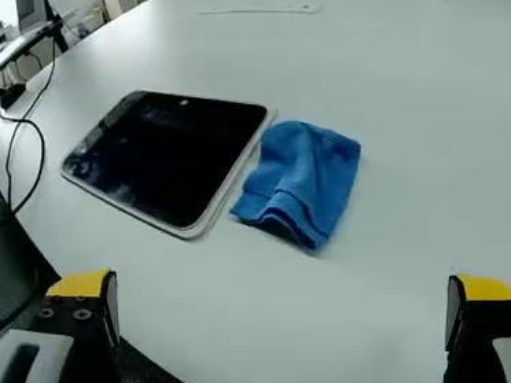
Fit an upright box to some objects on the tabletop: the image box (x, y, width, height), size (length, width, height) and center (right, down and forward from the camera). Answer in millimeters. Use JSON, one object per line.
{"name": "blue cloth", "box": [231, 121, 129, 129], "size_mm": [96, 79, 25], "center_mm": [32, -9, 217]}

